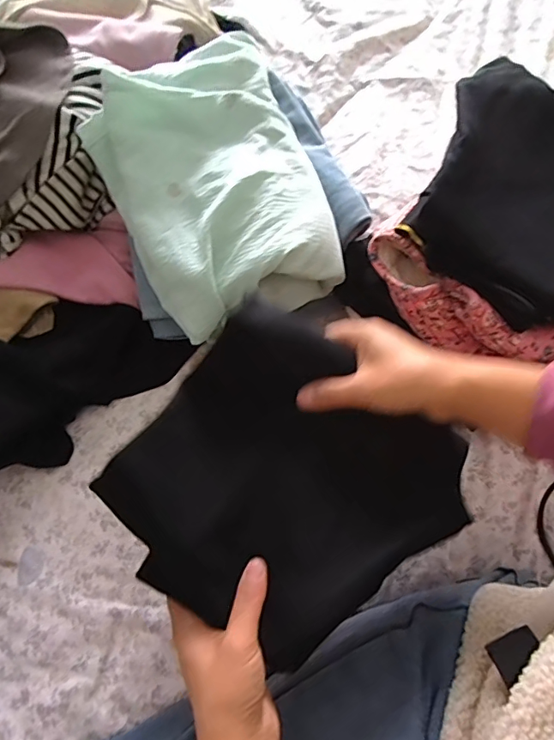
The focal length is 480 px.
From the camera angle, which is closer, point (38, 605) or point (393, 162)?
point (38, 605)

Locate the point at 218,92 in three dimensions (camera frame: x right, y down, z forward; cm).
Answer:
(-6.0, -28.4, 49.6)

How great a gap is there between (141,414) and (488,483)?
0.375 m

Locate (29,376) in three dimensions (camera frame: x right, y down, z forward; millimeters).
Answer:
(-253, 7, 496)

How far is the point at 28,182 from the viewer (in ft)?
1.722

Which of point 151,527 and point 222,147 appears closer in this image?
point 151,527

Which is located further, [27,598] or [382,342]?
[27,598]

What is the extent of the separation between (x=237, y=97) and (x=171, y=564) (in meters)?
0.451

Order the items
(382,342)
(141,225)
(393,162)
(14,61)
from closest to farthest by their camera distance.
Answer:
1. (382,342)
2. (141,225)
3. (14,61)
4. (393,162)

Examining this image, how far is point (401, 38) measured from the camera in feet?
2.328

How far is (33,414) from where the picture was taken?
499mm

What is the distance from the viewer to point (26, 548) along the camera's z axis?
483 mm

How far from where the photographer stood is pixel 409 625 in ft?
1.258

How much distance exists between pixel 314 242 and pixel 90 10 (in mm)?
464

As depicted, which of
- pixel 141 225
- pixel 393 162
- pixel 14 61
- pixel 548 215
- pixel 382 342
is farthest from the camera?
pixel 393 162

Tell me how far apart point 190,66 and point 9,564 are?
1.750 ft

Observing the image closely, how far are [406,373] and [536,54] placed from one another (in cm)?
60.3

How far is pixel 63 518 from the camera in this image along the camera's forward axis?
0.497 meters

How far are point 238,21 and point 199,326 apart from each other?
0.536m

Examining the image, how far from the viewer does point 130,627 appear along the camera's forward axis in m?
0.455

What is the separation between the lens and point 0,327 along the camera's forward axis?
51.9 centimetres

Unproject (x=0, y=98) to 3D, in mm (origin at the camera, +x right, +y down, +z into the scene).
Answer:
(-289, -284, 506)

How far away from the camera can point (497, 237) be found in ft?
1.331
